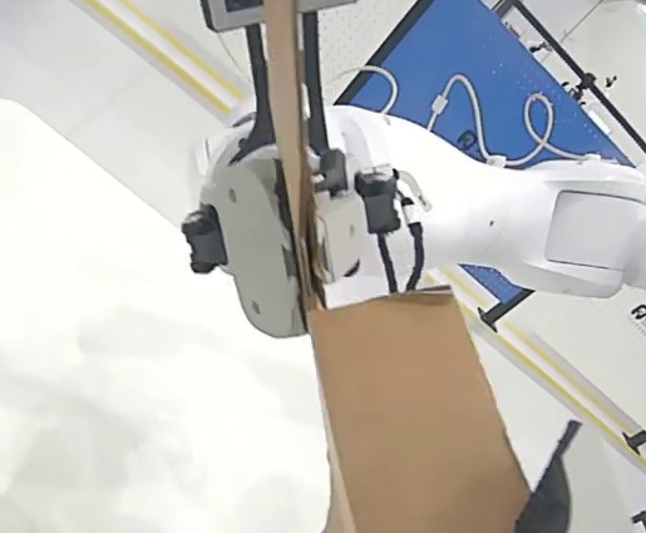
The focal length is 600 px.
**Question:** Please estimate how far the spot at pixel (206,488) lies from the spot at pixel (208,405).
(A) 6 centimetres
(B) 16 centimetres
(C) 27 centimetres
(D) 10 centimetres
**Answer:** (D)

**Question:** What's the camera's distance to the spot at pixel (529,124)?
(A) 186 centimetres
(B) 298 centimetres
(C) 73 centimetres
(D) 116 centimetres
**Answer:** (B)

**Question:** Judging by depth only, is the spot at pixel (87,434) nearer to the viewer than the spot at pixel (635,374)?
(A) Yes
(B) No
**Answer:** (A)

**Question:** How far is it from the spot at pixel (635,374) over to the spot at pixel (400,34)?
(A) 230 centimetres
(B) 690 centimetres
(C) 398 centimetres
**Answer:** (A)

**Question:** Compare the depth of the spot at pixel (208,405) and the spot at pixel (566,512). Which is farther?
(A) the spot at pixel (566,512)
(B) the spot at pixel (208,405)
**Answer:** (B)

